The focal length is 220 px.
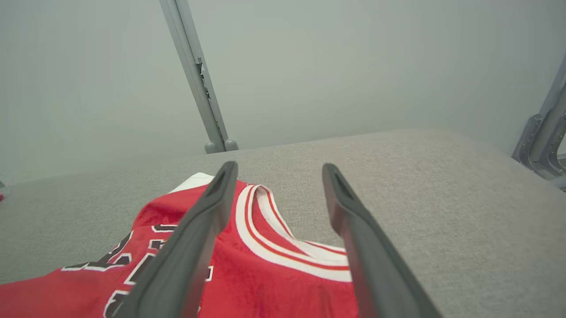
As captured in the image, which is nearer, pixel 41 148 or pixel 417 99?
pixel 417 99

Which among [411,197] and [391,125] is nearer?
[411,197]

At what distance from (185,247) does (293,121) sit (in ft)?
2.117

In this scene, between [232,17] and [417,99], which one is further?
[417,99]

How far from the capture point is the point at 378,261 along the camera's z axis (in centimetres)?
6.1

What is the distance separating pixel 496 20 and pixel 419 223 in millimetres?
677

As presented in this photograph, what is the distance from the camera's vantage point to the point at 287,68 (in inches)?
23.84

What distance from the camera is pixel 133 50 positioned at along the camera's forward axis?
22.75 inches

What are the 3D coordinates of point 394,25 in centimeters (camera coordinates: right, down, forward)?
(29.0, -33.9, 54.6)

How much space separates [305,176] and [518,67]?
0.768 metres

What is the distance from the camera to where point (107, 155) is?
0.757m

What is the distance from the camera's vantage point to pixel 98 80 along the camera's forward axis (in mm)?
618

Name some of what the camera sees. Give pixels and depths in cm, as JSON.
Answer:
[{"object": "white-trimmed neckline", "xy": [274, 239], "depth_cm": 21.8}]

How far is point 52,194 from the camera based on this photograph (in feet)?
1.233

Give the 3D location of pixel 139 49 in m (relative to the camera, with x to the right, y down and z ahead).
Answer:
(-0.386, -0.294, 0.577)

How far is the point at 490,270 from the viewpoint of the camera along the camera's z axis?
0.167 metres

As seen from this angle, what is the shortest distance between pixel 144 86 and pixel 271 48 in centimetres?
38.8

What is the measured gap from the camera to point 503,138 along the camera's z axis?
2.334 feet
